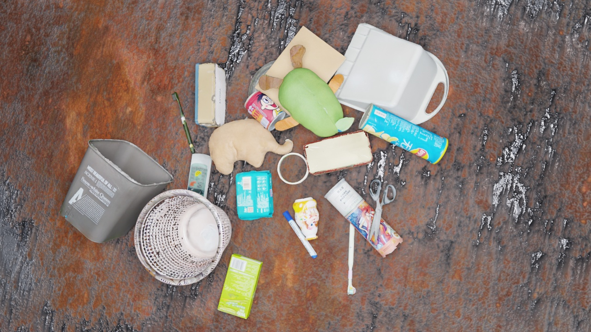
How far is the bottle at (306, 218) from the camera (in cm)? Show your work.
Edges: (303, 198), (311, 240)
True span ≈ 11.1 cm
Apparent span = √((311 − 303)² + (240 − 198)²) = 43 px
Focal length ≈ 420 px
Distance = focal length × true span ÷ apparent span = 420 × 11.1 ÷ 43 = 108.4 cm
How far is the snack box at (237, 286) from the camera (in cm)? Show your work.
Edges: (248, 257), (233, 315)
True span ≈ 16.2 cm
Apparent span = √((248 − 233)² + (315 − 257)²) = 60 px
Distance = focal length × true span ÷ apparent span = 420 × 16.2 ÷ 60 = 113.4 cm
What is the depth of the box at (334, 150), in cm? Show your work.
Edges: (306, 161), (370, 146)
True span ≈ 17.1 cm
Apparent span = √((370 − 306)² + (161 − 146)²) = 66 px
Distance = focal length × true span ÷ apparent span = 420 × 17.1 ÷ 66 = 108.8 cm
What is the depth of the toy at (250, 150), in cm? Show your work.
Edges: (211, 159), (292, 141)
True span ≈ 22.1 cm
Apparent span = √((292 − 211)² + (159 − 141)²) = 83 px
Distance = focal length × true span ÷ apparent span = 420 × 22.1 ÷ 83 = 111.8 cm
